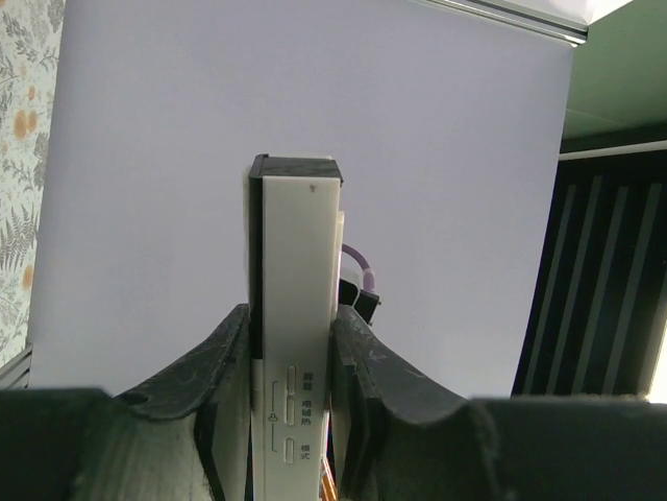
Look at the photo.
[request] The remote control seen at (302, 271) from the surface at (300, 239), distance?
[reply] Roughly 0.01 m.
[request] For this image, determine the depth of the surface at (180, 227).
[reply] Roughly 0.77 m.
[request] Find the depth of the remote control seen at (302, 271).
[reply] Roughly 0.11 m.
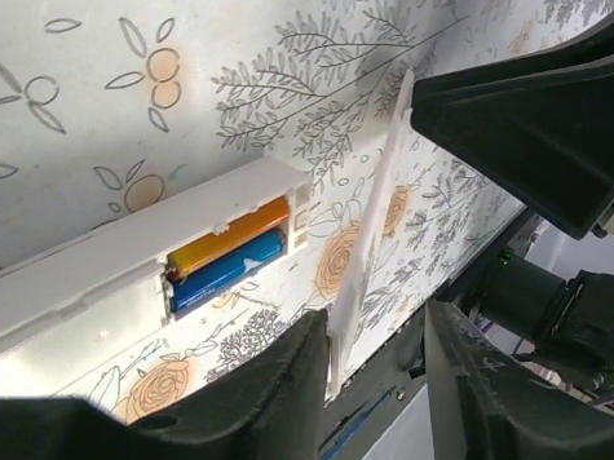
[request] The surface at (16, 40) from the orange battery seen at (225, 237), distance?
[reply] Roughly 0.07 m.
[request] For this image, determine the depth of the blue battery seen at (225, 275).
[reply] Roughly 0.17 m.
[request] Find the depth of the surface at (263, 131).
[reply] Roughly 0.19 m.
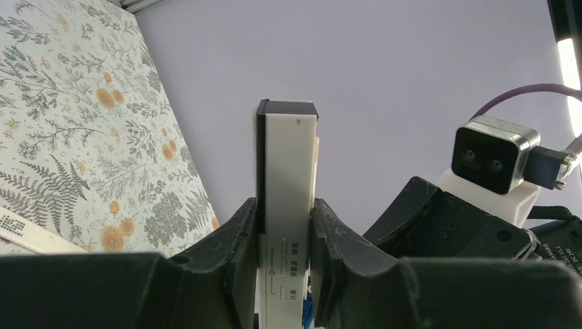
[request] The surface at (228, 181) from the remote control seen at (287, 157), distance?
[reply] Roughly 0.75 m.
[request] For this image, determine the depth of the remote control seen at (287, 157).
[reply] Roughly 0.11 m.
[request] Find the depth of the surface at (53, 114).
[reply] Roughly 0.42 m.
